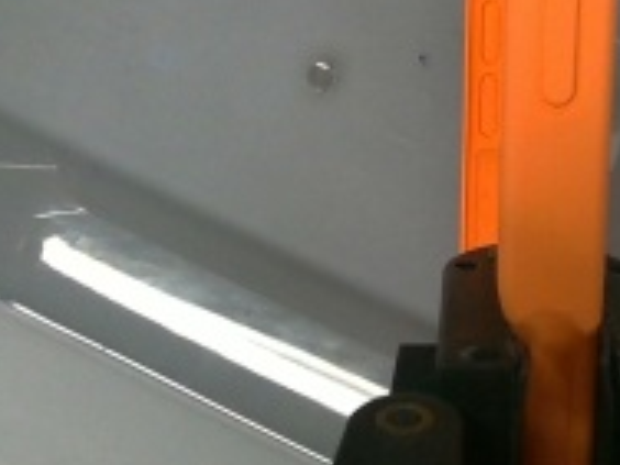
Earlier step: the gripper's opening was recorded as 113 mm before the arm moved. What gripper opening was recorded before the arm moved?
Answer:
The recorded gripper opening was 113 mm.
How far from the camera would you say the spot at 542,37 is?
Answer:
About 2.7 in
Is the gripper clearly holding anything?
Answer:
No, it can't be clearly seen holding anything.
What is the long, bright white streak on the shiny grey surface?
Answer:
A reflection of light
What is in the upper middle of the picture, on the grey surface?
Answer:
It is a small, round, shiny spot that looks like a bump or a droplet.
